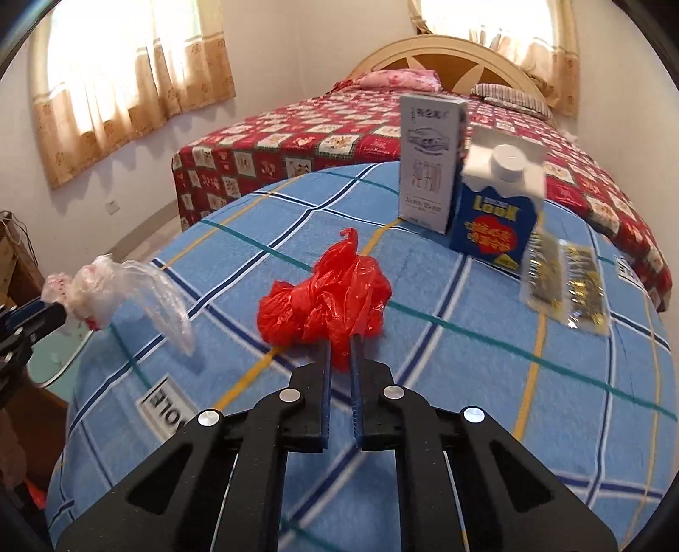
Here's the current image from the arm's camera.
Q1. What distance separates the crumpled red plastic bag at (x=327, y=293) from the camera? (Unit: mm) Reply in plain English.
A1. Around 142 mm.

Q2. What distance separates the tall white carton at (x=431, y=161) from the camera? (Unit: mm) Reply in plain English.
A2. Around 203 mm.

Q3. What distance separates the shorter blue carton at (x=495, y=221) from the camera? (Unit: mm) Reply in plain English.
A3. Around 188 mm.

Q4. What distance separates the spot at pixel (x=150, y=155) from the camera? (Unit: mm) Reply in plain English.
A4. Around 1313 mm.

